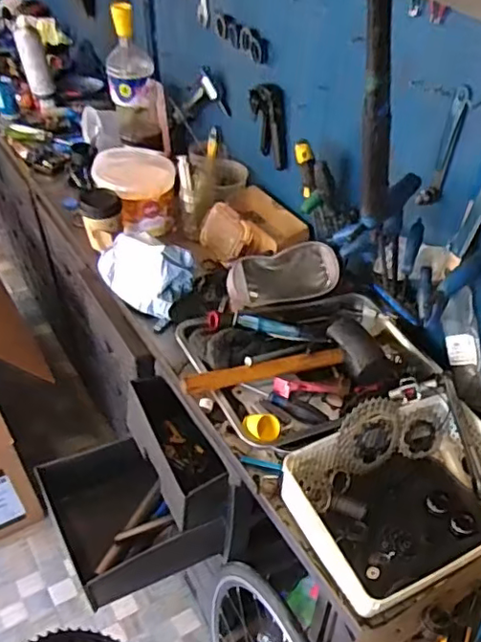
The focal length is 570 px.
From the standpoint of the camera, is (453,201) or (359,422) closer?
(359,422)

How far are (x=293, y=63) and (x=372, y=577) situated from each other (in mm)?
957

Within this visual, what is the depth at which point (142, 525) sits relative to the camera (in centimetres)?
115.9

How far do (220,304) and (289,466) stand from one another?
46.1cm

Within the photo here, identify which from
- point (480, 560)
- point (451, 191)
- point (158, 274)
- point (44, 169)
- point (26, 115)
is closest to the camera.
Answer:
point (480, 560)

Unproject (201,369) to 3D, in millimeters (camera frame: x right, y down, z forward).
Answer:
(-56, 84, 884)

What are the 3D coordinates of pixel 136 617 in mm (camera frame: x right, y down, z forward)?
(-300, 841, 1487)

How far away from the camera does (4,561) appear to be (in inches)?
64.27

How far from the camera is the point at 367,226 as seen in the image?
81.6cm

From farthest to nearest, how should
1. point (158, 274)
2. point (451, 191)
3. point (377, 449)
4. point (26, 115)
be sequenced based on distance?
point (26, 115) > point (158, 274) > point (451, 191) > point (377, 449)

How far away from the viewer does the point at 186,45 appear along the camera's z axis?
1539mm

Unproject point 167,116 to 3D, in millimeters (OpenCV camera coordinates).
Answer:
(-166, -472, 1616)

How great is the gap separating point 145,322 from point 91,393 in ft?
3.656

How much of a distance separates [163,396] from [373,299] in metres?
0.489

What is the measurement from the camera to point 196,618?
144.3cm

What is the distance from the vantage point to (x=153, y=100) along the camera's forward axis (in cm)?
150.3

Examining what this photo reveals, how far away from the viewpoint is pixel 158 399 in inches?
48.83

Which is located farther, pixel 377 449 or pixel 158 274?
pixel 158 274

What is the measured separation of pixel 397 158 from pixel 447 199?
109mm

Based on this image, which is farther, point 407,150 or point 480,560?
point 407,150

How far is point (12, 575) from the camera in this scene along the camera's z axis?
159.5 cm

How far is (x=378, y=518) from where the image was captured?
2.504 feet

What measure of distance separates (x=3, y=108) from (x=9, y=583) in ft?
4.341
